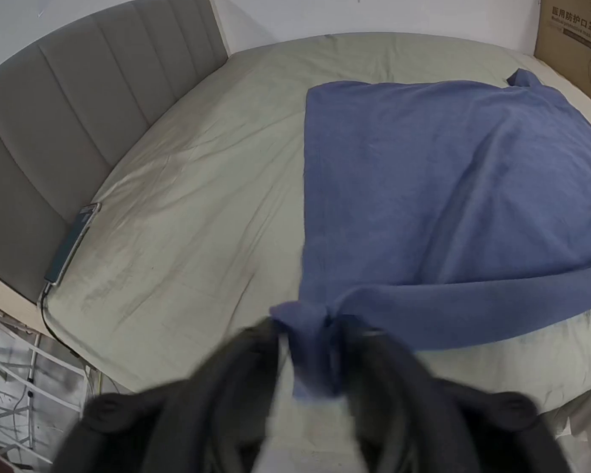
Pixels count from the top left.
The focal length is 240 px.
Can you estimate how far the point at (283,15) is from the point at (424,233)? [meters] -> Just about 1.058 meters.
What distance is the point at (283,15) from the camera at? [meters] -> I'd estimate 0.717 meters.
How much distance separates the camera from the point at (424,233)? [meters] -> Looks like 0.192 meters.
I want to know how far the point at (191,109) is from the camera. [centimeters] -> I'd say 48.4 centimeters.
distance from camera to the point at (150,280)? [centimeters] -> It's 22.3 centimeters away.
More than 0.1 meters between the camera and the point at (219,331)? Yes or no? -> yes
